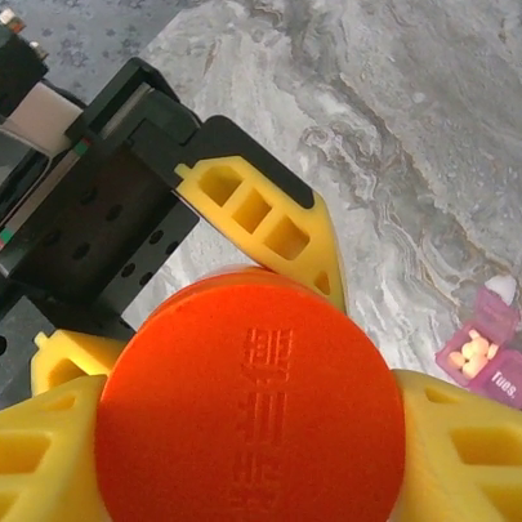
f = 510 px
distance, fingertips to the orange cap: 2.1 cm
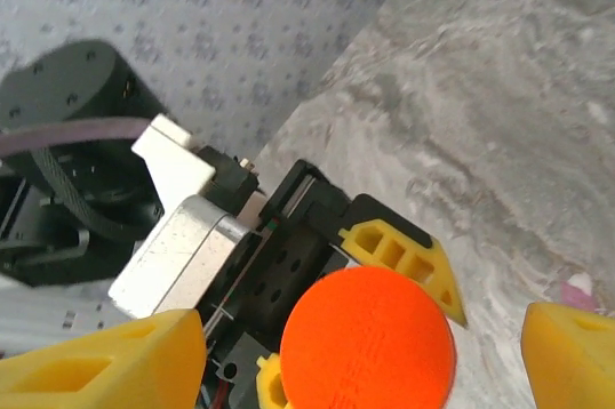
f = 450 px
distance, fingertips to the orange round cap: 3.4 cm
